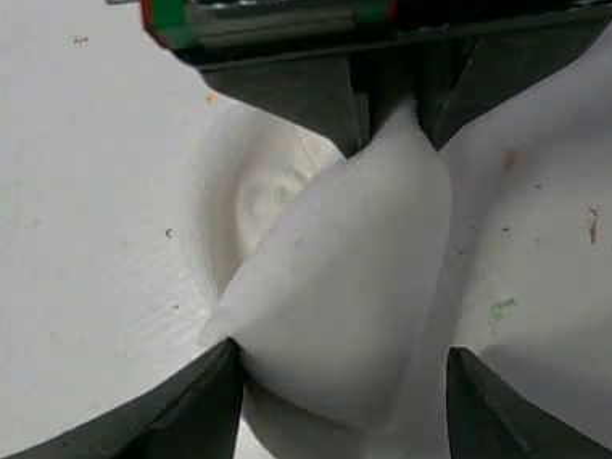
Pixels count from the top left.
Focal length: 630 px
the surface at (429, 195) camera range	13.3 cm
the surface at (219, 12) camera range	7.1 cm
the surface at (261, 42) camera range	8.3 cm
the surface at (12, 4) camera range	23.8 cm
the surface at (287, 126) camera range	18.7 cm
